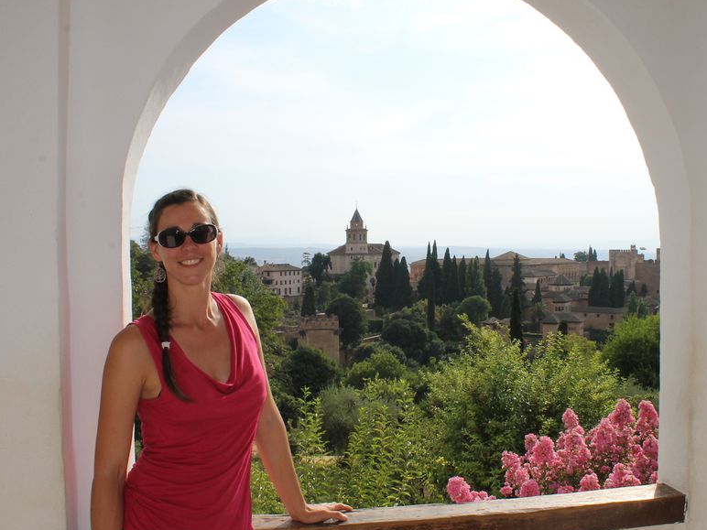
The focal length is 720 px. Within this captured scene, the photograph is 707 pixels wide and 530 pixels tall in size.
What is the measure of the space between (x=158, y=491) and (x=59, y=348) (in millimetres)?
396

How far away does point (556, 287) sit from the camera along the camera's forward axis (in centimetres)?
1781

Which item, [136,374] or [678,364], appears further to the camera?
[678,364]

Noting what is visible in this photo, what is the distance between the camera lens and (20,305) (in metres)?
1.57

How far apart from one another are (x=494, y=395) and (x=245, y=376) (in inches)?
115

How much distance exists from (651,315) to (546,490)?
7142 mm

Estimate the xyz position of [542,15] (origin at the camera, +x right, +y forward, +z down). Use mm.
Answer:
(534, 2042, -705)

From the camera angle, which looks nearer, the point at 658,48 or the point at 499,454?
the point at 658,48

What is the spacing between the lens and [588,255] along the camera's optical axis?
79.1 ft

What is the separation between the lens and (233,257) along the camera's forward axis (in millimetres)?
10834

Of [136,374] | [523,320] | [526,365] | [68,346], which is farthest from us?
[523,320]

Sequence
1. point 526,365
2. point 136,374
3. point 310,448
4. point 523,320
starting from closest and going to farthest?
point 136,374 → point 310,448 → point 526,365 → point 523,320

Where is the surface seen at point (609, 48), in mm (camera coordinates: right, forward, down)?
(700, 1972, -593)

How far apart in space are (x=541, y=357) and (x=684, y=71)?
2.89 metres

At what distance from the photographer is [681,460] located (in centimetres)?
198

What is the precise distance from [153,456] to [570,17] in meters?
1.55

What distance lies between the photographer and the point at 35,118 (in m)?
1.57

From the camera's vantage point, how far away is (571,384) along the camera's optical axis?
13.5 ft

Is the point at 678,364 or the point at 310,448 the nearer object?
the point at 678,364

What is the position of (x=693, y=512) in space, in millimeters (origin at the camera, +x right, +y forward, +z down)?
(936, 1954, 681)

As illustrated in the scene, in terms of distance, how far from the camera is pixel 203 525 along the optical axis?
56.6 inches

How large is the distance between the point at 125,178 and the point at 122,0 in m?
0.41

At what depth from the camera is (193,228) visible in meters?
1.47
